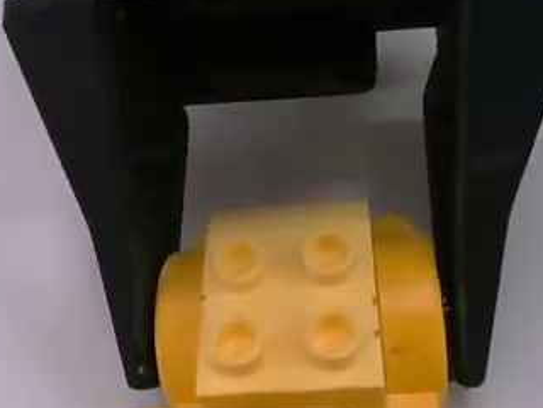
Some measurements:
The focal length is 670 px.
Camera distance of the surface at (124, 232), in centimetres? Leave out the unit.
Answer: 12.8
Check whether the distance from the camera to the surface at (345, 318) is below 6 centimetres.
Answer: nope
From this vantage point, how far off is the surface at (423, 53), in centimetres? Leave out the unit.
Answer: 20.5
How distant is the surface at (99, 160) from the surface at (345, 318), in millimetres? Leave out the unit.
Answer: 54
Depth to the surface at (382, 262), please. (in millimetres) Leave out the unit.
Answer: 126
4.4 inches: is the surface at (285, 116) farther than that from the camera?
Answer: yep
